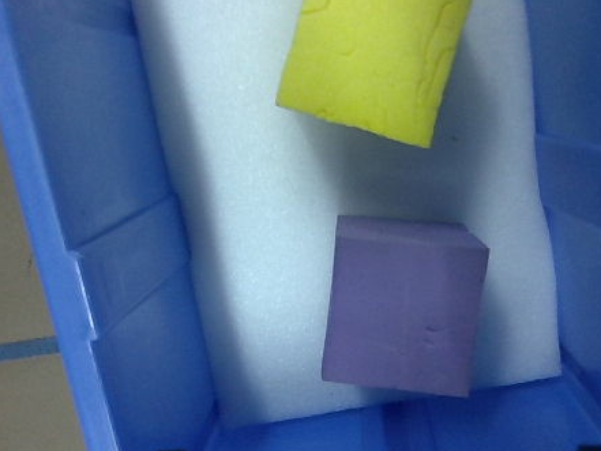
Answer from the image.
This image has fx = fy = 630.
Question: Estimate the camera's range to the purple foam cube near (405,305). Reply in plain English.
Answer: Relative to the camera, the purple foam cube near (405,305) sits at a depth of 23.9 cm.

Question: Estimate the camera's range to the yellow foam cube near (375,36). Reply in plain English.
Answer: Relative to the camera, the yellow foam cube near (375,36) sits at a depth of 22.3 cm.

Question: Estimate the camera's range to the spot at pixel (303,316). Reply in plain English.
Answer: Relative to the camera, the spot at pixel (303,316) sits at a depth of 30.5 cm.

